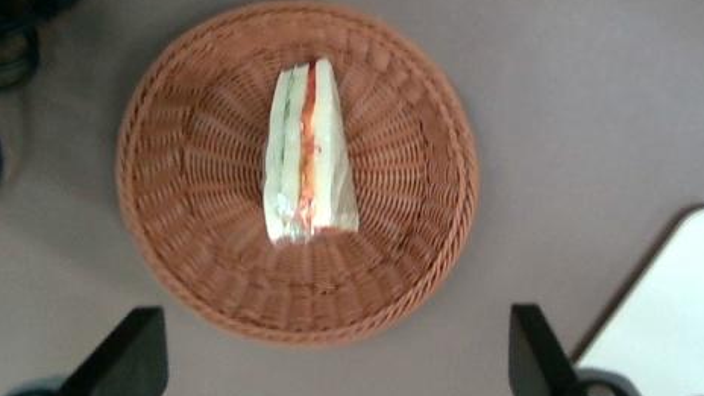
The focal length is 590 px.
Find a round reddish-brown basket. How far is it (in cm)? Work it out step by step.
Location: (193, 129)
Endpoints: (117, 173), (477, 173)
Size in pixels = 477 - 117 = 360 px
Real size: about 29.3 cm
Distance from the camera = focal length * real size / size in pixels = 590 * 29.3 / 360 = 48.0 cm
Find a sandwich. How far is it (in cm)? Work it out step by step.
Location: (308, 185)
Endpoints: (266, 158), (344, 144)
Size in pixels = sqrt((344 - 266)^2 + (158 - 144)^2) = 79 px
Real size: about 6.1 cm
Distance from the camera = focal length * real size / size in pixels = 590 * 6.1 / 79 = 45.6 cm
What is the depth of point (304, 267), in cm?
54.0
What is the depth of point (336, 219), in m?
0.431
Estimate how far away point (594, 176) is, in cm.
54.6
